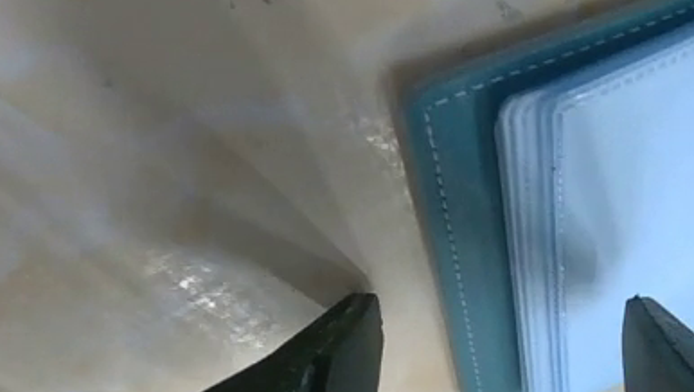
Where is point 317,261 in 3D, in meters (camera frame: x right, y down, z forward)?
(-0.005, 0.012, 0.139)

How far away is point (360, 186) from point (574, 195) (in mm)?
36

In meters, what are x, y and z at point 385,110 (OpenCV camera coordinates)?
(0.006, -0.013, 0.122)

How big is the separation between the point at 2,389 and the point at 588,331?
108mm

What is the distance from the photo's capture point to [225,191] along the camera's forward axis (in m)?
0.124

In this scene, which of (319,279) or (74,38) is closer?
(74,38)

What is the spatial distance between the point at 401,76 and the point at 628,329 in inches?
2.31

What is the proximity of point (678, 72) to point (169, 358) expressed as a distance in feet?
0.329

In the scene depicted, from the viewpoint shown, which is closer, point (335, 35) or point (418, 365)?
point (335, 35)

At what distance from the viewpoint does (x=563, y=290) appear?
14.5 cm

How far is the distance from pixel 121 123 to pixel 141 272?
2.8 cm

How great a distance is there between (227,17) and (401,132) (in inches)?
1.34

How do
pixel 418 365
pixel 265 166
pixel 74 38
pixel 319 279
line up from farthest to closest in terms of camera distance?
pixel 418 365 > pixel 319 279 > pixel 265 166 > pixel 74 38

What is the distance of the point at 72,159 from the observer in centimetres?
11.3

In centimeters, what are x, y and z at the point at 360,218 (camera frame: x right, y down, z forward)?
(0.3, 0.4, 13.6)

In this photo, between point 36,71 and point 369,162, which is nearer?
point 36,71

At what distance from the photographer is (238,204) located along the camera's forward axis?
0.126m

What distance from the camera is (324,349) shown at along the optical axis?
0.368 feet

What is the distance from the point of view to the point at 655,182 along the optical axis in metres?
0.134

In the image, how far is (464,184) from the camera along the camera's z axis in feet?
0.438

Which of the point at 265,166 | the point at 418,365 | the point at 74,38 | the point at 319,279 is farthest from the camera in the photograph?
the point at 418,365

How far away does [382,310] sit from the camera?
154 mm

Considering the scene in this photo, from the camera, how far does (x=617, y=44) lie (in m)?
0.119
